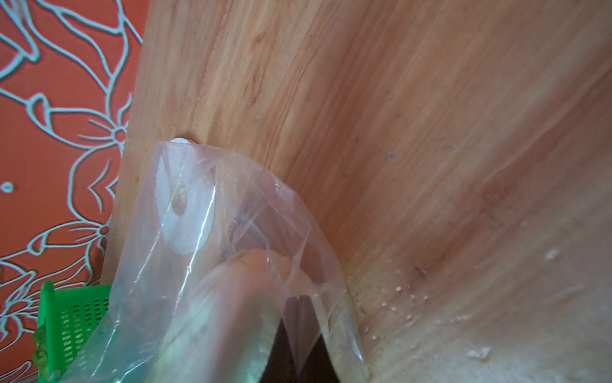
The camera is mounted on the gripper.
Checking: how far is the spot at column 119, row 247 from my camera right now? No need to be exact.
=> The depth at the spot at column 119, row 247 is 42 cm.
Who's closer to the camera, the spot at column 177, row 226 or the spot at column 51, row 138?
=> Looking at the spot at column 177, row 226 and the spot at column 51, row 138, the camera sits closer to the spot at column 177, row 226.
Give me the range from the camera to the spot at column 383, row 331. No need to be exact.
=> In this image, the depth of the spot at column 383, row 331 is roughly 12 cm.
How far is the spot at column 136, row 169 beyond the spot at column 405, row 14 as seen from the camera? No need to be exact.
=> Behind the spot at column 405, row 14, at a greater camera distance, sits the spot at column 136, row 169, by 25 cm.
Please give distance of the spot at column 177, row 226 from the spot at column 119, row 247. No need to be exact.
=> The straight-line distance between the spot at column 177, row 226 and the spot at column 119, row 247 is 28 cm.
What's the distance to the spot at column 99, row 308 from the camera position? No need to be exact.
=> The photo places the spot at column 99, row 308 at a depth of 35 cm.
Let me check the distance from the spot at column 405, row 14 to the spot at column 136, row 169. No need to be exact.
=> The 3D distance between the spot at column 405, row 14 and the spot at column 136, row 169 comes to 42 cm.
